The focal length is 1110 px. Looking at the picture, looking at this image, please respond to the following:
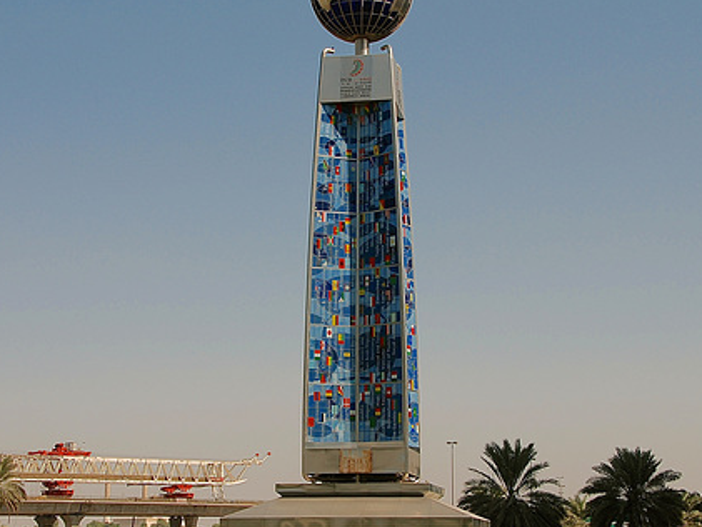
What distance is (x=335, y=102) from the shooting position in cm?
5616

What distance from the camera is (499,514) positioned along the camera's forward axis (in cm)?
6841

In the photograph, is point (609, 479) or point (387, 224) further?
point (609, 479)

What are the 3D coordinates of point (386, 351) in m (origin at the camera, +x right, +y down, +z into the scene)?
(1.69, 4.23, 53.47)

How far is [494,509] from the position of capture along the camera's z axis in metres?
68.6

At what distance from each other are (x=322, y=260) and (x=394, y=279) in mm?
3698

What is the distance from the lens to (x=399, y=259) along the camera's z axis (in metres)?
53.7

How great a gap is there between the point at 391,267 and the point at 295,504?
12345mm

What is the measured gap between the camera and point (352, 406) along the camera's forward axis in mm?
53256

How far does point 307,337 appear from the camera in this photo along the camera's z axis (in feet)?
175

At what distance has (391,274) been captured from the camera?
177 ft

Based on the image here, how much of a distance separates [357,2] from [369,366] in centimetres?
1847

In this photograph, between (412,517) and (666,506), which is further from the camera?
(666,506)

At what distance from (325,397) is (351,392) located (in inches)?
48.7

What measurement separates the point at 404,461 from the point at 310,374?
6.15 meters

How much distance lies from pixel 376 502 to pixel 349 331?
897cm

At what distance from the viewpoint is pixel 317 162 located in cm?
5537

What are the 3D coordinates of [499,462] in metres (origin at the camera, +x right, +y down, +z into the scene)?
(9.27, 12.45, 69.40)

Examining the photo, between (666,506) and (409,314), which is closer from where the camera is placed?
(409,314)

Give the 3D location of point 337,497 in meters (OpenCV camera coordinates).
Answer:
(-0.61, 10.61, 50.09)

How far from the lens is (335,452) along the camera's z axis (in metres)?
52.1
